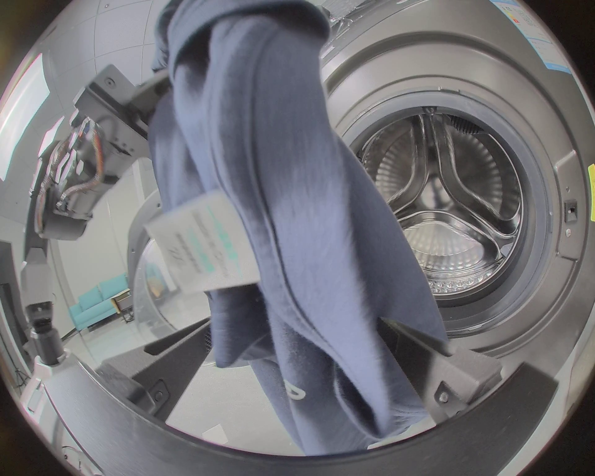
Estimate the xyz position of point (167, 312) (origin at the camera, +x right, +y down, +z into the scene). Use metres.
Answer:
(-0.305, 0.175, 0.289)

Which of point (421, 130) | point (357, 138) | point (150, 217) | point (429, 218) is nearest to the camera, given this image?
point (357, 138)

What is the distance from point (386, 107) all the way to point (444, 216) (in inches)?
14.30

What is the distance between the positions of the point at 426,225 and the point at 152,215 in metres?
0.679

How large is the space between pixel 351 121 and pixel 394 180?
315 mm

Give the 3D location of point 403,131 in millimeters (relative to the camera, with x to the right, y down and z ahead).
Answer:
(290, -292, 345)

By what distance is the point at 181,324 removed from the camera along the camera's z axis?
0.296m

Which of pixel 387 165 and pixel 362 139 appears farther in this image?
pixel 387 165

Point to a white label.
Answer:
(201, 250)

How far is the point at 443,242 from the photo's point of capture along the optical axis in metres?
0.358

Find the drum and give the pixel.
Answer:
(447, 205)

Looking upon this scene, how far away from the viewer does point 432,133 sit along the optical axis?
11.09 inches

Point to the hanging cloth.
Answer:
(278, 185)

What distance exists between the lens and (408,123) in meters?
0.322

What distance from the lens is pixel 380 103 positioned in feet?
0.463

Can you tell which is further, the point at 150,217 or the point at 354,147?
the point at 150,217

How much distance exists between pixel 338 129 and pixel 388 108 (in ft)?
0.254

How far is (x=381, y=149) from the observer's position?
16.37 inches

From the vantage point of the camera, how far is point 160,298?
284mm

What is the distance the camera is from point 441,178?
0.991 ft
